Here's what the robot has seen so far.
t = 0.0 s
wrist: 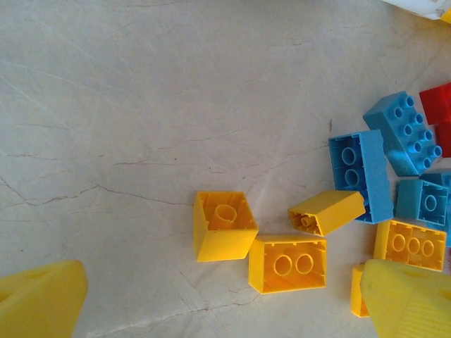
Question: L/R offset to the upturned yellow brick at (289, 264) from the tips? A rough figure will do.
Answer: 42 mm to the right

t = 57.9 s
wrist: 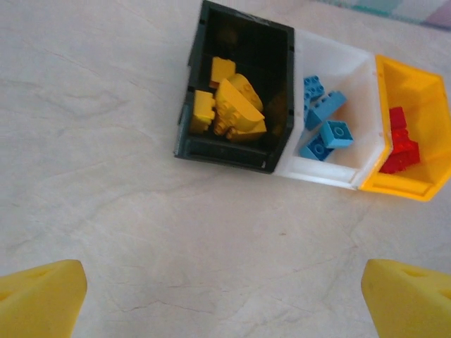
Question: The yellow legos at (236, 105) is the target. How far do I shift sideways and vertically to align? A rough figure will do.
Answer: 16 mm to the right and 2 mm up

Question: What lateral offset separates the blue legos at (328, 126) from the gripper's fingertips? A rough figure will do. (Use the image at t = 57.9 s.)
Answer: 135 mm to the right

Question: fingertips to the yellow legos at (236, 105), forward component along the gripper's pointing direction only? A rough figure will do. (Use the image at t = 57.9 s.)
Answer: ~236 mm

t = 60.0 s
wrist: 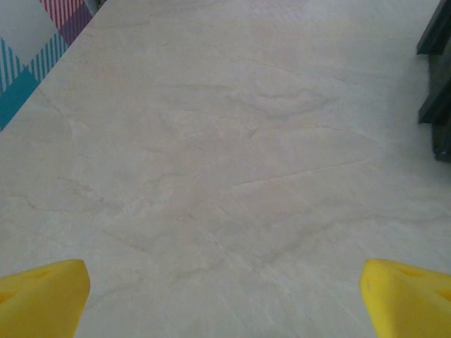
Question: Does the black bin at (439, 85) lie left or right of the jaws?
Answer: right

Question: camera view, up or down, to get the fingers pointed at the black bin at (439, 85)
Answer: up

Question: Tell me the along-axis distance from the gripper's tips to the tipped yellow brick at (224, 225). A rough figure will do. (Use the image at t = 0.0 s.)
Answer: ~63 mm

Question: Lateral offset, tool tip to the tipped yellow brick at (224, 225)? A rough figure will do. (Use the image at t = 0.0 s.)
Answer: 1 mm to the right

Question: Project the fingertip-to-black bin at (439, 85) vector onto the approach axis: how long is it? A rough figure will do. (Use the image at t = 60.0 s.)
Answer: ~133 mm

